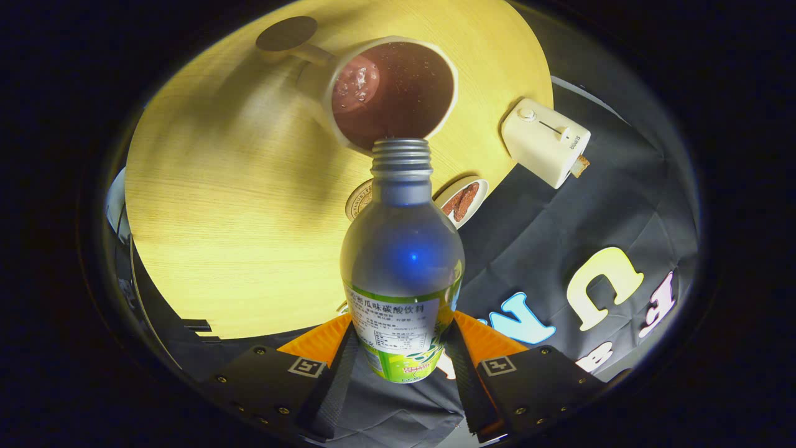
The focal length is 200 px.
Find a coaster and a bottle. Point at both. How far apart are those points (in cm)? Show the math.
Coaster: pixel (359, 199), depth ≈ 28.1 cm
Bottle: pixel (402, 249), depth ≈ 8.0 cm
Offset in the image plane ≈ 8.7 cm
Depth offset = 28.1 - 8.0 = 20.1 cm
Total distance = sqrt(offset in the image plane^2 + depth offset^2) = sqrt(8.7^2 + 20.1^2) = 21.9 cm
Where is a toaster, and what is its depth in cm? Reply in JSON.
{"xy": [544, 140], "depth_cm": 28.2}
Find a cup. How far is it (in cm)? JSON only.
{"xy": [392, 93], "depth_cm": 13.8}
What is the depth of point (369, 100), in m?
0.153
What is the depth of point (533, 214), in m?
0.590
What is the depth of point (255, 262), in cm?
23.7
